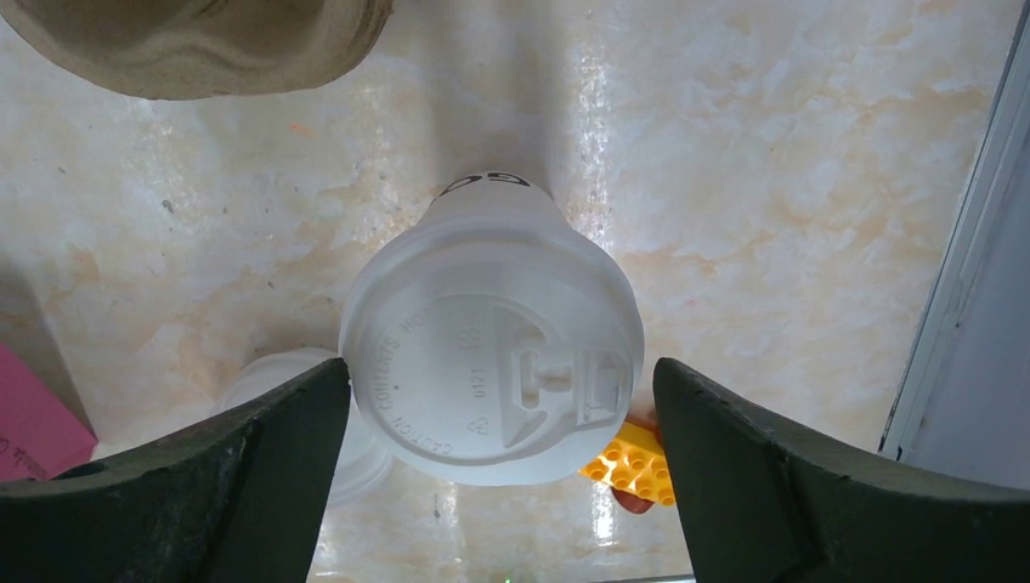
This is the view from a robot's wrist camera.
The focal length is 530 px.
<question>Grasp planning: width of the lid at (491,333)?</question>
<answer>approximately 8.2cm</answer>
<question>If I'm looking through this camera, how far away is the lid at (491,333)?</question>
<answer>approximately 13.6cm</answer>
